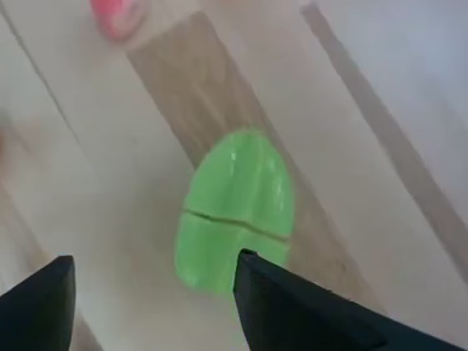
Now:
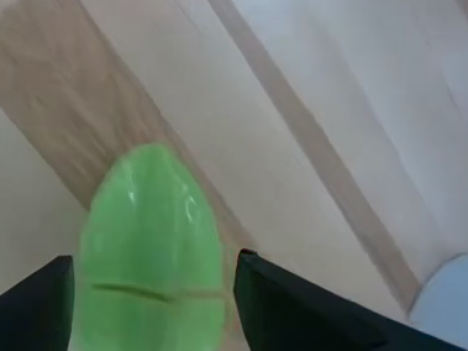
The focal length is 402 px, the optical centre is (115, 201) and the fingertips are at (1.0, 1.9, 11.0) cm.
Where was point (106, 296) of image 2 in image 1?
[199, 220]
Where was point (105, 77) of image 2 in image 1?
[224, 80]
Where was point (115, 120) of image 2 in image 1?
[227, 110]
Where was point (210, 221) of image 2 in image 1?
[285, 182]
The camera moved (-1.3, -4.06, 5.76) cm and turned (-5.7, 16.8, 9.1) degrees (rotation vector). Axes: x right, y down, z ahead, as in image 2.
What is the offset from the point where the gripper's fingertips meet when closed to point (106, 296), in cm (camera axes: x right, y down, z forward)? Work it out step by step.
Match in image 1: (199, 220)
Lens distortion: small
Corrected for the turn = (199, 220) rotated by (5.7, -16.8, -9.1) degrees = (79, 176)
Disparity in y = 176 − 296 = -120 px
Pixels from centre = 176 − 201 = -25 px
Depth = (focal length × move down − pixels from centre × move ahead) ÷ disparity = (402 × (-4.06) − (-25) × 5.76) ÷ (-120) = (-1632.12 − (-144)) ÷ (-120) = -1488.12 ÷ (-120) = 12.4 cm
Right of the camera = (x − centre x) × depth ÷ focal length = (106 − 115) × 12.4 ÷ 402 = -0.3 cm
Down from the camera = (y − centre y) × depth ÷ focal length = (296 − 201) × 12.4 ÷ 402 = 2.9 cm
Offset = (right, down, depth) − fingertips = (-0.3, 2.9, 12.4) − (1.0, 1.9, 11.0) = (-1.3, 1.0, 1.4) cm
Would closing now pinch that exact spot? maybe
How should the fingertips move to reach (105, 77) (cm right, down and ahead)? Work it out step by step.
Match in image 1: (224, 80)
Lens distortion: small
Corrected for the turn = (224, 80) rotated by (5.7, -16.8, -9.1) degrees = (82, 32)
Disparity in y = 32 − 77 = -45 px
Pixels from centre = 32 − 201 = -169 px
Depth = (focal length × move down − pixels from centre × move ahead) ÷ disparity = (402 × (-4.06) − (-169) × 5.76) ÷ (-45) = (-1632.12 − (-973.44)) ÷ (-45) = -658.68 ÷ (-45) = 14.6 cm
Right of the camera = (x − centre x) × depth ÷ focal length = (105 − 115) × 14.6 ÷ 402 = -0.4 cm
Down from the camera = (y − centre y) × depth ÷ focal length = (77 − 201) × 14.6 ÷ 402 = -4.5 cm
Offset = (right, down, depth) − fingertips = (-0.4, -4.5, 14.6) − (1.0, 1.9, 11.0) = (-1.4, -6.4, 3.6) cm
Would closing now pinch that exact spot? no
